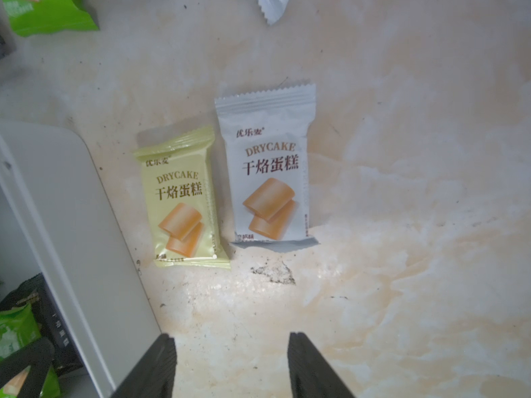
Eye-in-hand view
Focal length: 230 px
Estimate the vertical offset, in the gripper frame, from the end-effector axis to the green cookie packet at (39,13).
122 millimeters up.
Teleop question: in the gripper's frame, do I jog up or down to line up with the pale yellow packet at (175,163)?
Up.
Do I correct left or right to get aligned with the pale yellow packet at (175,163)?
Left.
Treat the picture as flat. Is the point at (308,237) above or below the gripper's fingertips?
Above.
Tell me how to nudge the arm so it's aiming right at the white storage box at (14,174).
110 millimeters to the left, 50 millimeters up.
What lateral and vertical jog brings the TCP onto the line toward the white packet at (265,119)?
17 millimeters to the right, 71 millimeters up.
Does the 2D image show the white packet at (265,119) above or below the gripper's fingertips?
Above.
